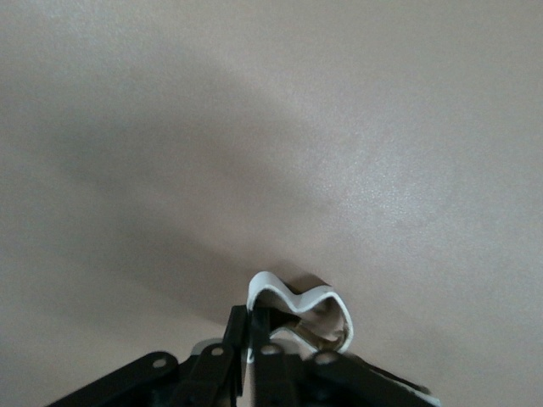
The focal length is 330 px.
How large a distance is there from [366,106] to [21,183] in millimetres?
163

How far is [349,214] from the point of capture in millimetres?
159

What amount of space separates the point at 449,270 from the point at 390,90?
9.4cm

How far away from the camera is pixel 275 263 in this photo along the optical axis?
0.16 m

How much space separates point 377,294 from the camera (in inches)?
6.54

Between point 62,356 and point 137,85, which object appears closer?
point 137,85

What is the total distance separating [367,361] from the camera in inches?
6.80

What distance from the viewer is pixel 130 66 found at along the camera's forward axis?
14.3cm

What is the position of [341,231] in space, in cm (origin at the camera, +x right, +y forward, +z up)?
(3.3, 16.0, -1.3)

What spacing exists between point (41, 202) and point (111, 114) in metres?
0.05

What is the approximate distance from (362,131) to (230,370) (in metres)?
0.11

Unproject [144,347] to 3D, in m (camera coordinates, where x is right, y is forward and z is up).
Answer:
(-0.066, 0.167, -0.073)

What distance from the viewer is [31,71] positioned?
14.3 cm

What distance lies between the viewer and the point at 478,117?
0.15m

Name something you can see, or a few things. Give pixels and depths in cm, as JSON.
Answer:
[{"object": "curled scrap", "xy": [297, 308], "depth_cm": 15.8}]

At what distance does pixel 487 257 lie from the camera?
0.16m

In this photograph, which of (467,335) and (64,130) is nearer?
(64,130)
